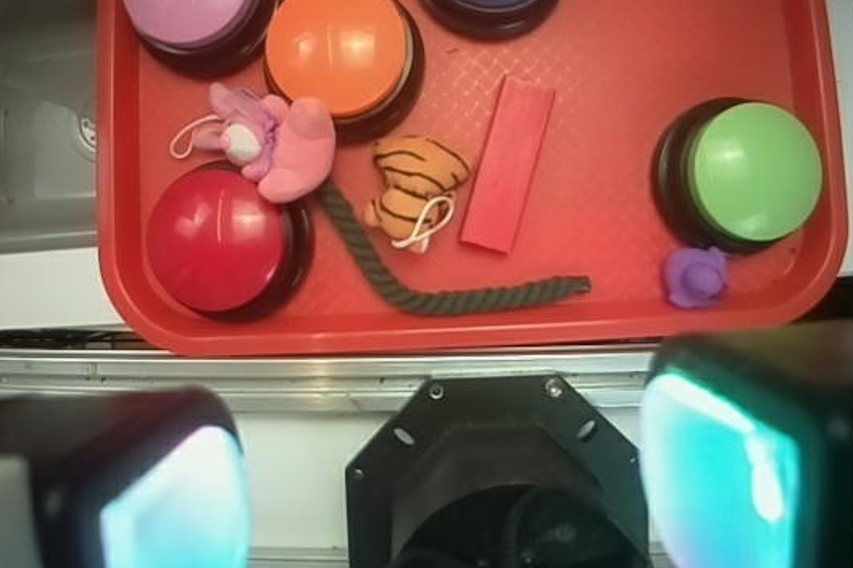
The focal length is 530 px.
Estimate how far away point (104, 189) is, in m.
0.28
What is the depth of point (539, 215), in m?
0.29
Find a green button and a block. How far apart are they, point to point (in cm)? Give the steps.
Green button: at (757, 170), depth ~ 25.8 cm
Block: at (524, 102), depth ~ 27.9 cm
Offset in the image plane ~ 11.9 cm
Depth offset = 27.9 - 25.8 = 2.1 cm
Straight-line distance = sqrt(offset in the image plane**2 + depth offset**2) = sqrt(11.9**2 + 2.1**2) = 12.1 cm
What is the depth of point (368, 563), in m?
0.25
